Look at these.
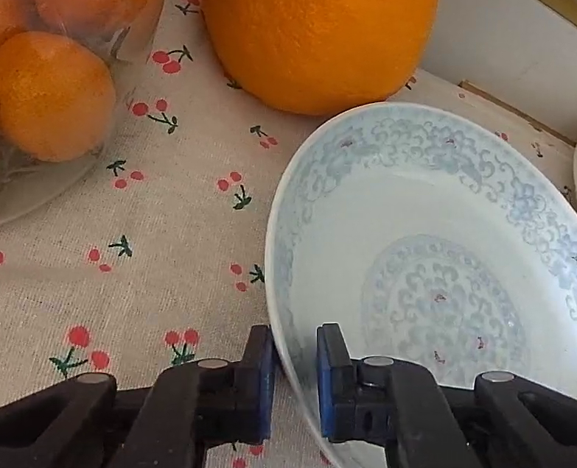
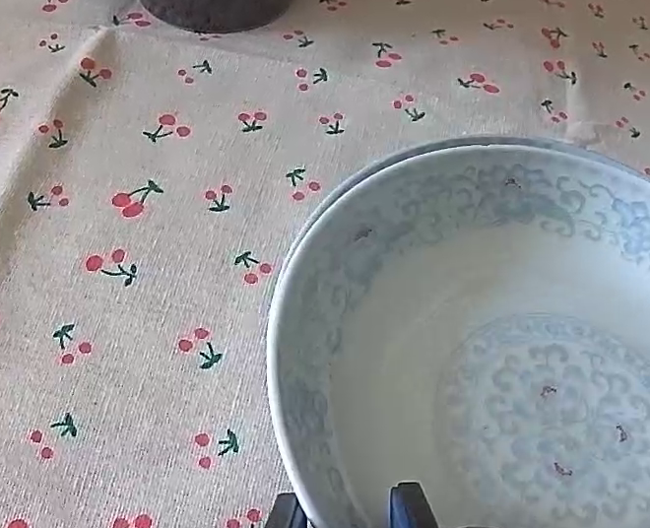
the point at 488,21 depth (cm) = 33.7
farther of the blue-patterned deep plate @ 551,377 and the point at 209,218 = point at 209,218
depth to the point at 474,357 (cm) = 20.1
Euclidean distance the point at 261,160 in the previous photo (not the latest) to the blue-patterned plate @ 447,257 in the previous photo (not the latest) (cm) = 8.4
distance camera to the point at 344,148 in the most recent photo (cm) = 27.2
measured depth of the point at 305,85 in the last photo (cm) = 28.9
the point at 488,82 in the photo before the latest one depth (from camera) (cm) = 31.3
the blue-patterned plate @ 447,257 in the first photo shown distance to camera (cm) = 21.6
